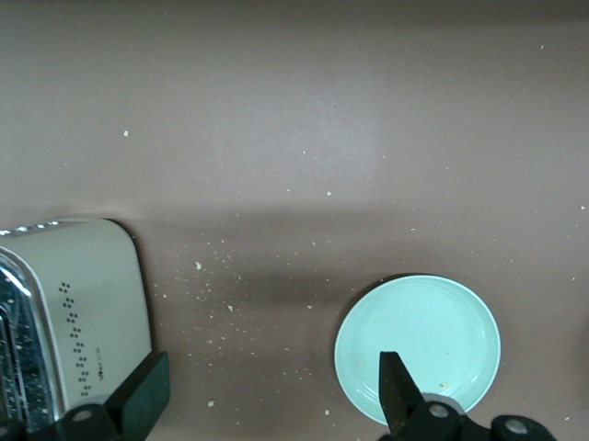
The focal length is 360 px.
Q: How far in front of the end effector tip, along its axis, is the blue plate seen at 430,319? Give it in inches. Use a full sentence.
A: Measured along the approach axis, the fingertips are short of the blue plate seen at 430,319 by 10.7 inches.
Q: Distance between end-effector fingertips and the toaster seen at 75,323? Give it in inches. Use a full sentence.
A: From the fingertips, the distance to the toaster seen at 75,323 comes to 8.8 inches.
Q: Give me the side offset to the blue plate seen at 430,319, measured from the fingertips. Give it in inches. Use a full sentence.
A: The left/right displacement of the blue plate seen at 430,319 relative to the tool tip is 6.9 inches right.
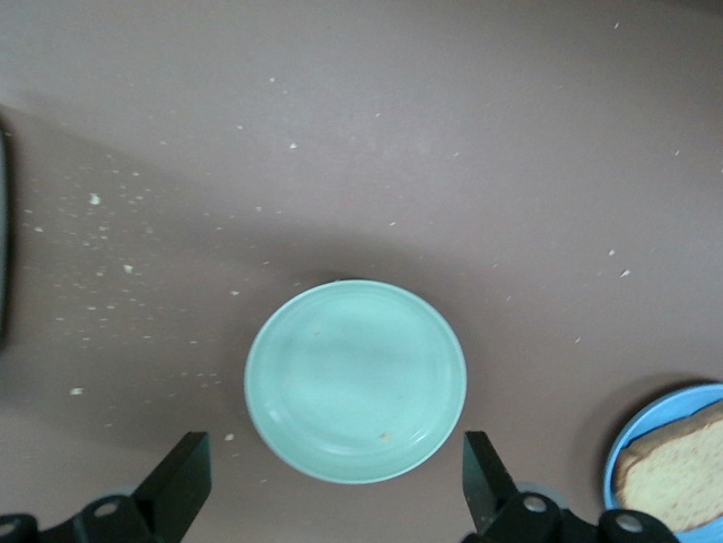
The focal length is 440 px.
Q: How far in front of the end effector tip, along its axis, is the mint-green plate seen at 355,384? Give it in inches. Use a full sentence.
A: Measured along the approach axis, the fingertips are short of the mint-green plate seen at 355,384 by 9.9 inches.
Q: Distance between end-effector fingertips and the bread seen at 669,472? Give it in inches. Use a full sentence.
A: From the fingertips, the distance to the bread seen at 669,472 comes to 17.0 inches.
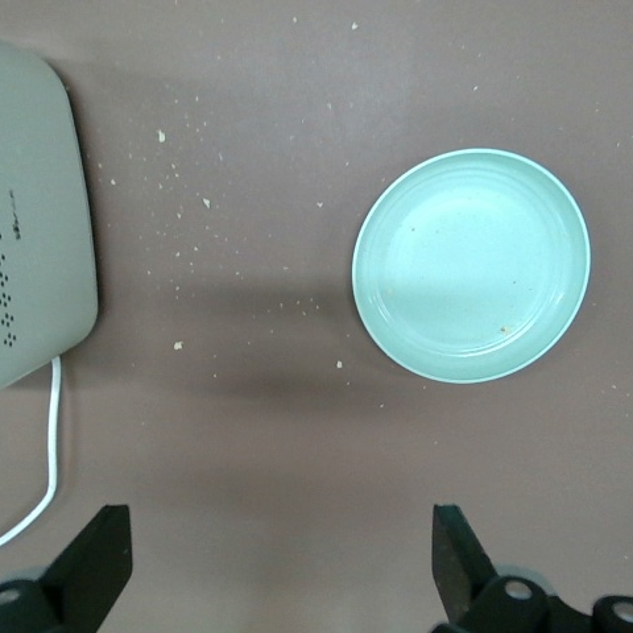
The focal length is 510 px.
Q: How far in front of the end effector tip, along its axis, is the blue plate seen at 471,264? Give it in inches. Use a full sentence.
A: Measured along the approach axis, the fingertips are short of the blue plate seen at 471,264 by 11.5 inches.
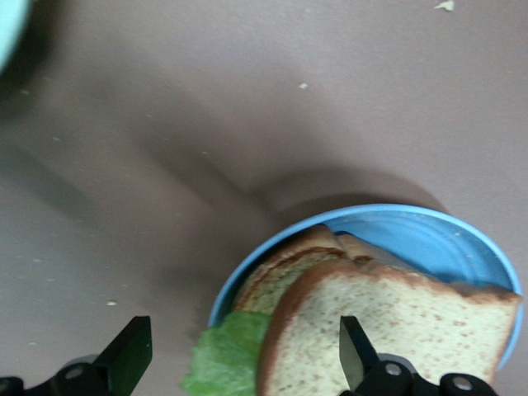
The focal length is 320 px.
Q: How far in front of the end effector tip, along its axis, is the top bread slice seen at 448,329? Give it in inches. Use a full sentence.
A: Measured along the approach axis, the fingertips are short of the top bread slice seen at 448,329 by 0.5 inches.
